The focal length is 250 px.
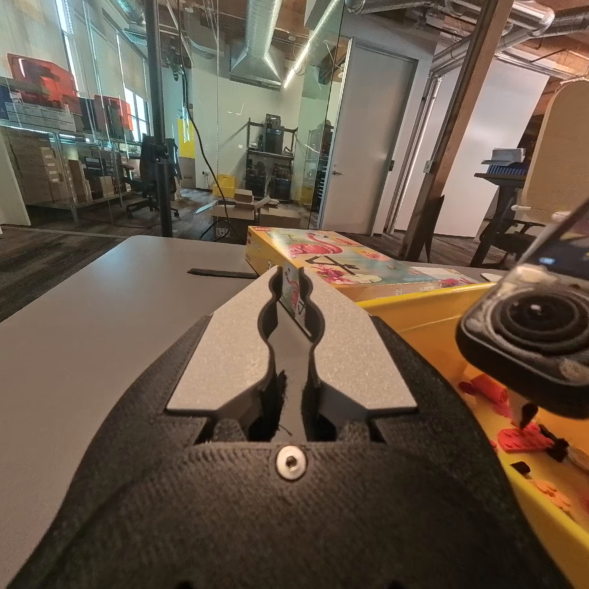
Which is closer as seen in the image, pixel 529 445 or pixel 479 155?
pixel 529 445

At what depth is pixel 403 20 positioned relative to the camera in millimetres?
3076

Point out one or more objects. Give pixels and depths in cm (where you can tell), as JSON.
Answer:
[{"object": "grey counter", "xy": [95, 318], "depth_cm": 25.2}, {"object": "flamingo-printed booklet", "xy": [294, 296]}]

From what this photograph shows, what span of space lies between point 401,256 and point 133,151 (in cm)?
440.1

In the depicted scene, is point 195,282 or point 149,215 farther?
point 149,215

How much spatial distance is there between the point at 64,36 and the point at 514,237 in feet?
20.59

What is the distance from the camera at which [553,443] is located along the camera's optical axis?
0.626 feet

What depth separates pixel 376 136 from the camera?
3729 mm

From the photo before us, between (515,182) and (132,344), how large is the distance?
2.91 meters

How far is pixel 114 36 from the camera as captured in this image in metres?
4.42

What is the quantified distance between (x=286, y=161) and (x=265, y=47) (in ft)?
6.12

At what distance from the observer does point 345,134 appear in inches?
143.10

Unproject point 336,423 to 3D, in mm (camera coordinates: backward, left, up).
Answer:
(-73, -13, -38)

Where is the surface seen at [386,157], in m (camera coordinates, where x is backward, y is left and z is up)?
(-3.895, -1.453, 2.159)

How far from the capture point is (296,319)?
30.2 centimetres

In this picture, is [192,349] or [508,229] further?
[508,229]

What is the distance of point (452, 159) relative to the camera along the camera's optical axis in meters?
2.69

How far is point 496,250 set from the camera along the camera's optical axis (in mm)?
4241
